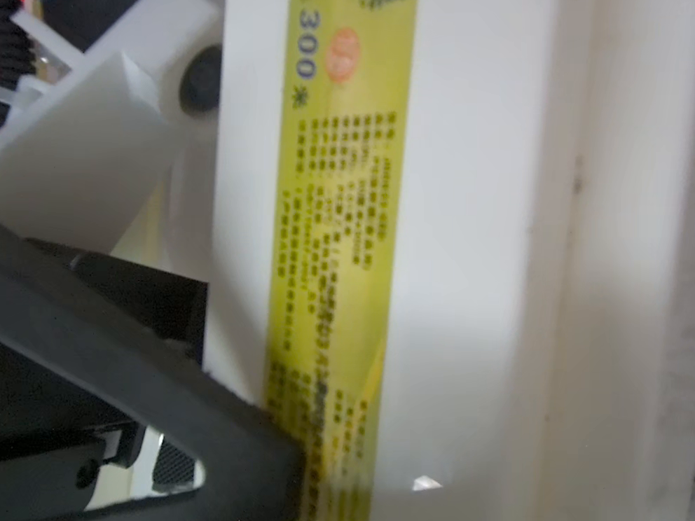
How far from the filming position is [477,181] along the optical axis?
62 mm

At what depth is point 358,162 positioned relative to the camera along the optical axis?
7.2 centimetres

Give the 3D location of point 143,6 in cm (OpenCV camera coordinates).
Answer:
(-4.2, -5.0, 11.2)

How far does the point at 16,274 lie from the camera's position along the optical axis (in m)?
0.083

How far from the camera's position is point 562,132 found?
5.7 centimetres

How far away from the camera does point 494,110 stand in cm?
5.9

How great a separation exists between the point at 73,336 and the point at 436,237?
0.058 metres

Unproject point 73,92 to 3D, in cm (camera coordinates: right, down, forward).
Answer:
(-5.6, -3.2, 11.2)

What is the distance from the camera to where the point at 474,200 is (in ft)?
0.203

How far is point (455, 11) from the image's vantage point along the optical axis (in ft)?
0.207

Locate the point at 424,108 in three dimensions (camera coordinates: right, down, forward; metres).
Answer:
(0.011, -0.020, 0.066)

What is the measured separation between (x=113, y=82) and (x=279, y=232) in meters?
0.057

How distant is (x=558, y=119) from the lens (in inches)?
2.24

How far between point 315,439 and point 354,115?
0.160ft

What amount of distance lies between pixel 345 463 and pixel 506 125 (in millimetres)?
55

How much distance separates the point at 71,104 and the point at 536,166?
0.101 m

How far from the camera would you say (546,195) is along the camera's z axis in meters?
0.058
